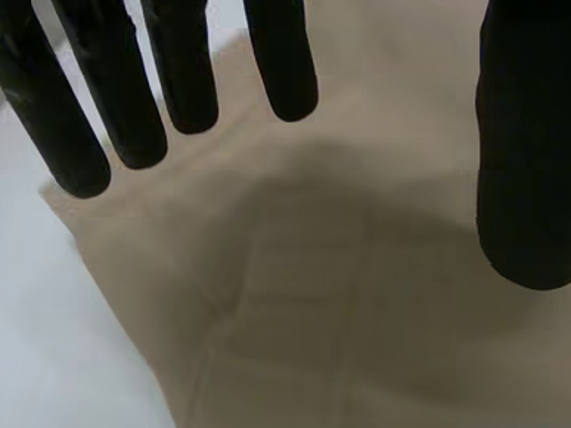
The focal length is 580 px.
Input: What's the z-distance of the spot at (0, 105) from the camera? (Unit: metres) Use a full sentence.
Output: In this image, the depth of the spot at (0, 105) is roughly 0.564 metres.
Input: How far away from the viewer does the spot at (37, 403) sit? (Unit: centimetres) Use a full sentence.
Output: The spot at (37, 403) sits 21.6 centimetres from the camera.
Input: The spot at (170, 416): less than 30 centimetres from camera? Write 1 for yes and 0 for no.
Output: 1
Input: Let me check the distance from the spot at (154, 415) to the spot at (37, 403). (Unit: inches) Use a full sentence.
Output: The distance of the spot at (154, 415) from the spot at (37, 403) is about 2.5 inches.
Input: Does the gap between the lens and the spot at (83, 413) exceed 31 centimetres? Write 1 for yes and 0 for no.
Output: 0
